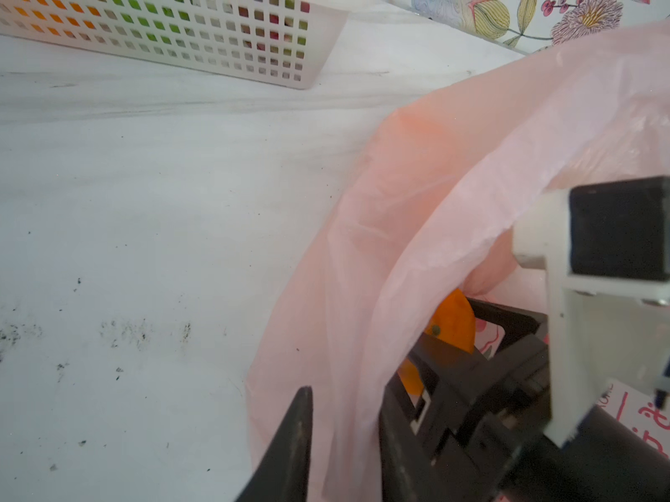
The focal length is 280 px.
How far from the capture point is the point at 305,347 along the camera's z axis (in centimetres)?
20.3

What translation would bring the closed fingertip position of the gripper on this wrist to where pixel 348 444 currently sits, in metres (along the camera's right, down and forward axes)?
(0.001, 0.012, -0.002)

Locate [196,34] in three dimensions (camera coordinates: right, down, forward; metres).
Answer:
(-0.107, -0.157, 0.217)

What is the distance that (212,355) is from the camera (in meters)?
0.191

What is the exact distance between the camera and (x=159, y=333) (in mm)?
189

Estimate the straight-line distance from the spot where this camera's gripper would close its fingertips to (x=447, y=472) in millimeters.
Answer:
45

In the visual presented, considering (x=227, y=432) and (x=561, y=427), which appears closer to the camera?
(x=561, y=427)

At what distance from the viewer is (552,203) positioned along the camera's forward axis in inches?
3.50

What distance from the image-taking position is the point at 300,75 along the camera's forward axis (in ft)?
0.861

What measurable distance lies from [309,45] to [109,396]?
0.264 meters

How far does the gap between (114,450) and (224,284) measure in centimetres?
10.3

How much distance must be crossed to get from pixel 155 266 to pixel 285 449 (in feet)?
0.585

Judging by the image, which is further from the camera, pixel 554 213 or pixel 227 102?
pixel 227 102

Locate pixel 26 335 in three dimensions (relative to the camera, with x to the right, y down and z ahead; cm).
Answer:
(-18.4, 4.7, 17.5)

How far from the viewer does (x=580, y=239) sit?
8.5cm

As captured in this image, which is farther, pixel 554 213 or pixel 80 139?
pixel 80 139

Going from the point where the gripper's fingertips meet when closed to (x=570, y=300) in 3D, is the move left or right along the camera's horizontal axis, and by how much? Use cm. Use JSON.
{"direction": "right", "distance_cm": 7.5}

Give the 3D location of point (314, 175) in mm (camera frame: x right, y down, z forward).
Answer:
(-18, -63, 251)

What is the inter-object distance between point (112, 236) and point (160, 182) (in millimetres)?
49

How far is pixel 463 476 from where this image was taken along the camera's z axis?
98 mm

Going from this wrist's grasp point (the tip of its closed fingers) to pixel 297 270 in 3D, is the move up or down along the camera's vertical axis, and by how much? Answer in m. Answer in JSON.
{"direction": "up", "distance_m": 0.034}

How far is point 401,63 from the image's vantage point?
1.072ft

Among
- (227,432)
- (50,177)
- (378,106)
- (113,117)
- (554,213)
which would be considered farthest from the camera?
(378,106)

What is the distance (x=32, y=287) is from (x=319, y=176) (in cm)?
20.7

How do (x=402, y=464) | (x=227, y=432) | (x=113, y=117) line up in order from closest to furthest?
(x=402, y=464)
(x=227, y=432)
(x=113, y=117)

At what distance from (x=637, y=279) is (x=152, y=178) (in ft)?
0.901

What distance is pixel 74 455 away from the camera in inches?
6.38
